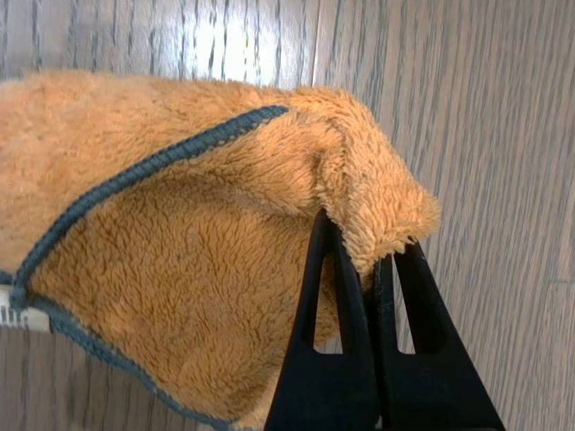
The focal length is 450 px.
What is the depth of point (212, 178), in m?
0.147
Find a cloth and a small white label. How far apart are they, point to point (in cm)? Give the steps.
Cloth: pixel (154, 256), depth ~ 15.5 cm
Small white label: pixel (15, 317), depth ~ 15.3 cm
Offset across the image ~ 5.2 cm
Depth offset = 15.5 - 15.3 = 0.2 cm
Straight-line distance = sqrt(offset across the image**2 + depth offset**2) = sqrt(5.2**2 + 0.2**2) = 5.2 cm
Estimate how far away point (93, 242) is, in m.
0.150
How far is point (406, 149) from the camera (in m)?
0.213
